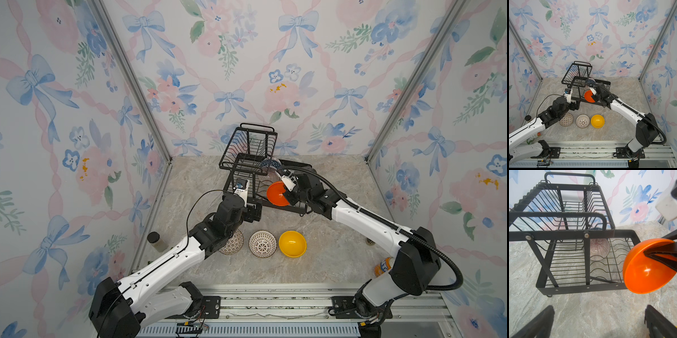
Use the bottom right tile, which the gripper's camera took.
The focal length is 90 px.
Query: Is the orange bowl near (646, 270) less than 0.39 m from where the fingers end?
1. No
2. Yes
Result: 2. Yes
